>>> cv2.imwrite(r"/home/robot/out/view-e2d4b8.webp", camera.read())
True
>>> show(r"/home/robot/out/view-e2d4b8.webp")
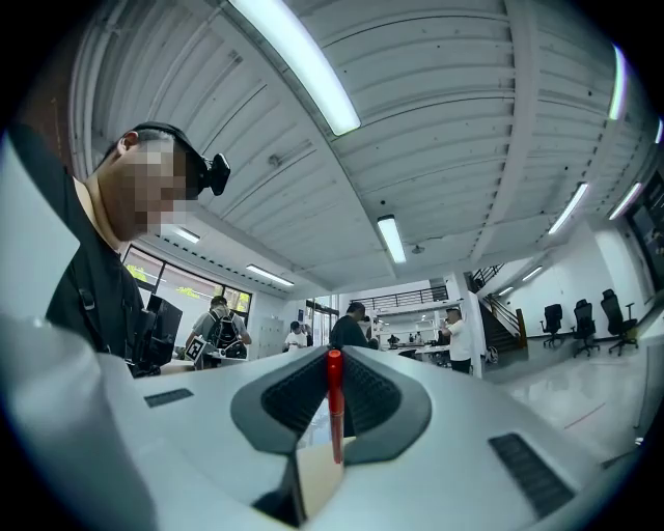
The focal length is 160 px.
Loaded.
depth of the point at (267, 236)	245 centimetres.
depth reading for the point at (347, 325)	144 centimetres.
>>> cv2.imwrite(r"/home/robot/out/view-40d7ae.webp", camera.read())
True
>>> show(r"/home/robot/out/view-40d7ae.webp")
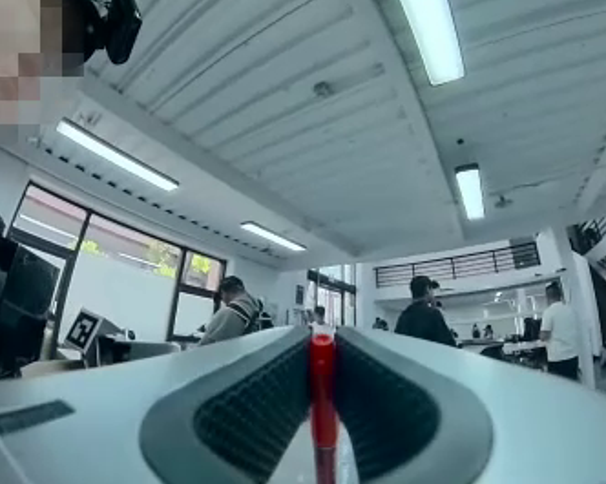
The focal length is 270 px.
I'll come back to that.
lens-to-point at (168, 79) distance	165 centimetres.
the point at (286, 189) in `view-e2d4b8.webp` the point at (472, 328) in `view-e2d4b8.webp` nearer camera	The point at (286, 189) in `view-e2d4b8.webp`.
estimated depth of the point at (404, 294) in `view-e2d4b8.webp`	708 centimetres.
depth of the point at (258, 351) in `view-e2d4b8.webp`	349 centimetres.
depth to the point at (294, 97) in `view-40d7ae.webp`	178 centimetres.
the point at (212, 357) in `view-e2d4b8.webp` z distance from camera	31 centimetres.
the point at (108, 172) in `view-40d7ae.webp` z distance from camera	298 centimetres.
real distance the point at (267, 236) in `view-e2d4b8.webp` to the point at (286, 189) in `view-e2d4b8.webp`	105 centimetres.
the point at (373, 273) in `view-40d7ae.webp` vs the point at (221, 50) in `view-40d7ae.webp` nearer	The point at (221, 50) in `view-40d7ae.webp`.
